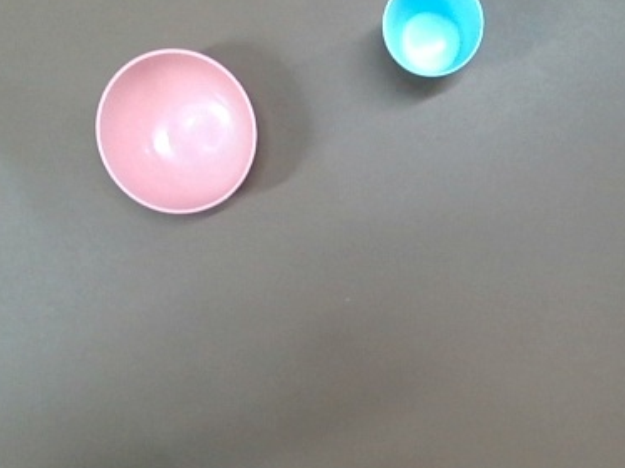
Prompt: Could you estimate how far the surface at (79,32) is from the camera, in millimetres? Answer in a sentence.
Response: Seen from the camera, the surface at (79,32) lies at a depth of 617 mm.

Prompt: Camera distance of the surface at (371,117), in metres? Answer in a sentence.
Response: The surface at (371,117) has a depth from the camera of 0.583 m.

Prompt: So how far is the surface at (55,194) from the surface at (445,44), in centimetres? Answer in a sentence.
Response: The surface at (55,194) and the surface at (445,44) sit about 38.5 cm from each other.

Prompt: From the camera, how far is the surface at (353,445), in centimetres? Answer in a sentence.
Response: Relative to the camera, the surface at (353,445) sits at a depth of 62.5 cm.

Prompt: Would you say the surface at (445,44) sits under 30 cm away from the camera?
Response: nope

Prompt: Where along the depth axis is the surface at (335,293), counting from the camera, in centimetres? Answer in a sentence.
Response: The distance from the camera to the surface at (335,293) is 60.8 cm.

